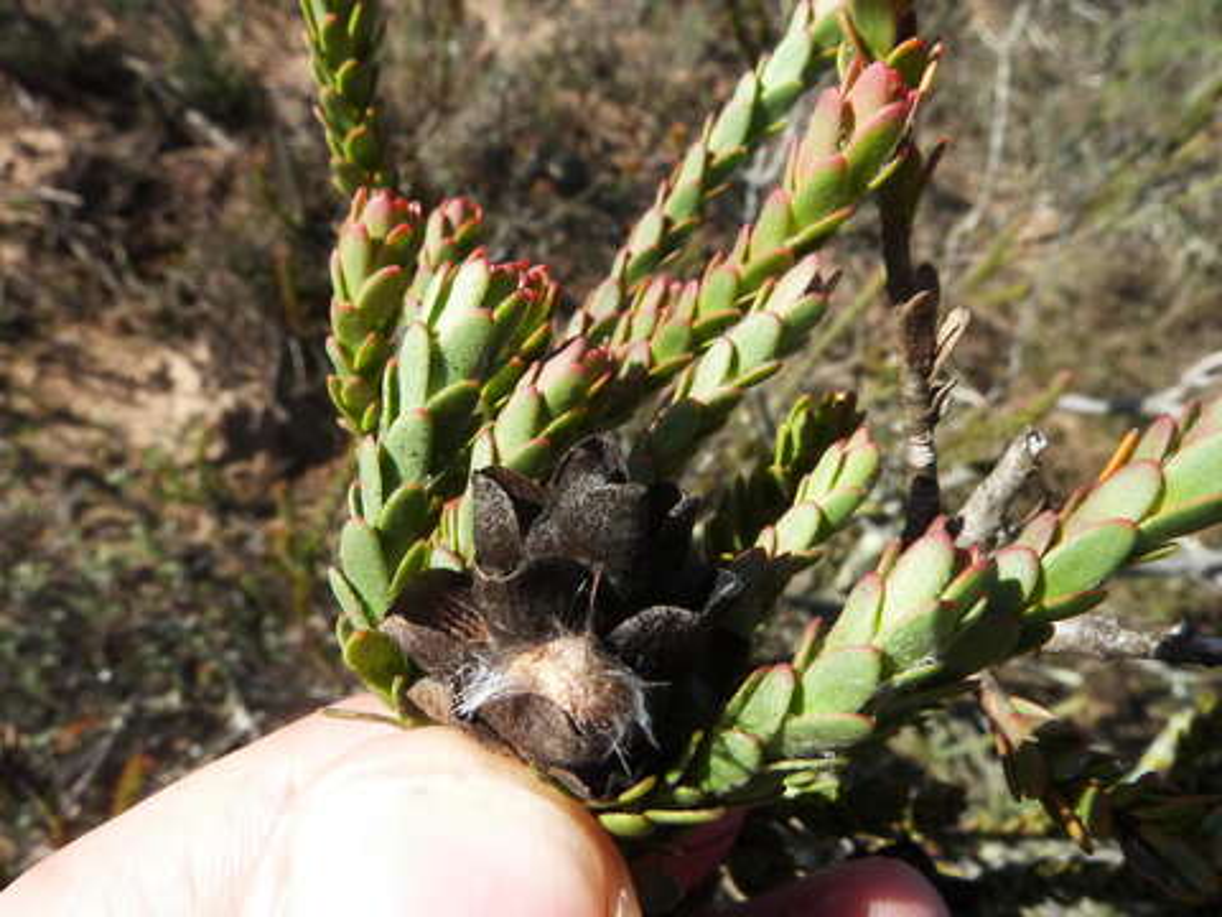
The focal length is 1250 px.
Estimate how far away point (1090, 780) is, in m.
0.10
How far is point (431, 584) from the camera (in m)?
0.09
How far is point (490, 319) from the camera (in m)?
0.09
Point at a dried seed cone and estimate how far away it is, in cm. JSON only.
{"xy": [571, 622], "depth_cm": 8.6}
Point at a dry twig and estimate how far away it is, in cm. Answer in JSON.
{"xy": [999, 490], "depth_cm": 9.6}
